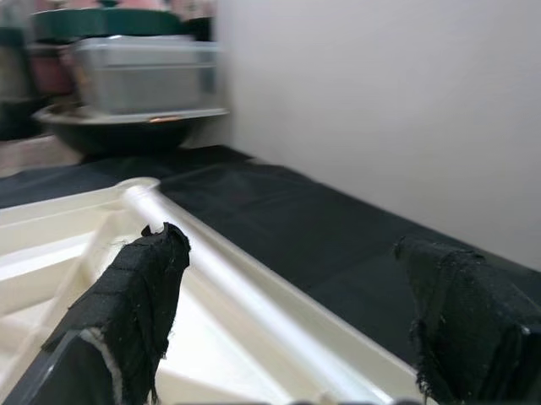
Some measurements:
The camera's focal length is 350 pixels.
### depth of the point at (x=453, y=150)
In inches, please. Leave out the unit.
18

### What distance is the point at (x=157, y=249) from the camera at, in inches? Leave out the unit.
3

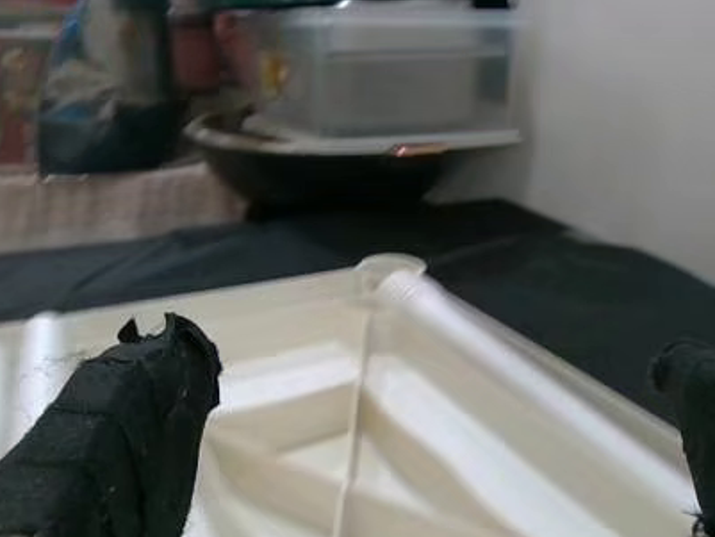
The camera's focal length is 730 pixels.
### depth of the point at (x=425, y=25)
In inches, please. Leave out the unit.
32

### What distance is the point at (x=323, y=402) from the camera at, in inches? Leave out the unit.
17

